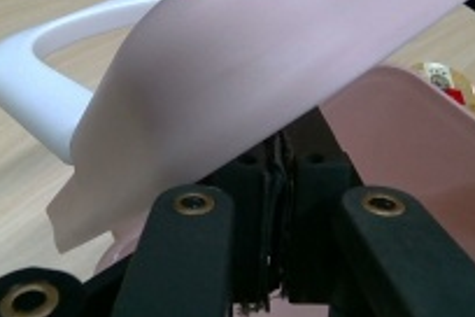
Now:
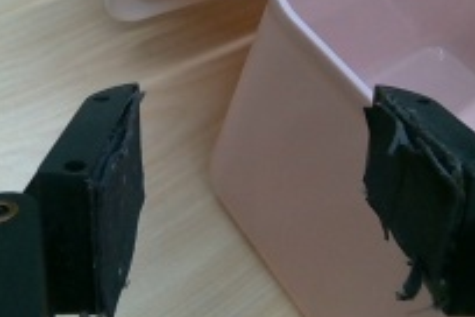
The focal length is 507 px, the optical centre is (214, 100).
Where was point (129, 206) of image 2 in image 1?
on the gripper
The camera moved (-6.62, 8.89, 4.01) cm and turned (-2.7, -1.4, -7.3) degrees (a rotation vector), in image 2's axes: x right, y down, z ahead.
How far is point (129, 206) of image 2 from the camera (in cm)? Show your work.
In image 1: it moves with the camera, so can't triangulate
Depth ~ 8.9 cm
